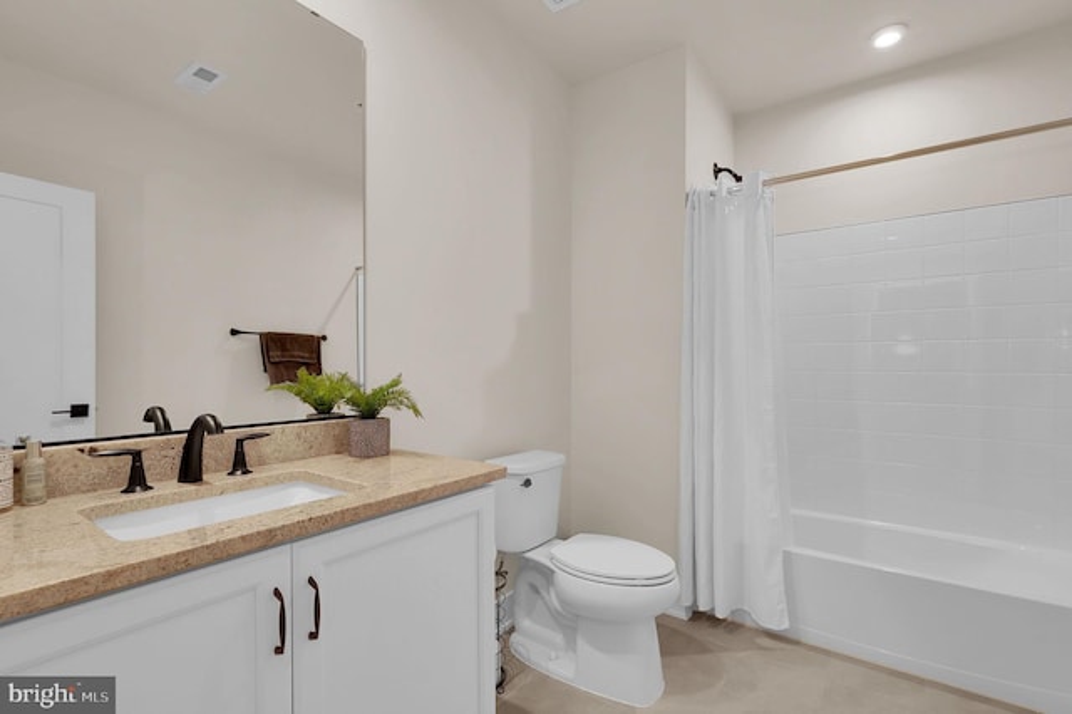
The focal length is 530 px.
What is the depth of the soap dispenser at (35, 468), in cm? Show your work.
Edges: (34, 440), (33, 505)
Actual size ≈ 12.8 cm
Size in the image = √((34 − 33)² + (505 − 440)²) = 65 px
Distance = focal length × actual size / size in the image = 530 × 12.8 / 65 = 104.4 cm
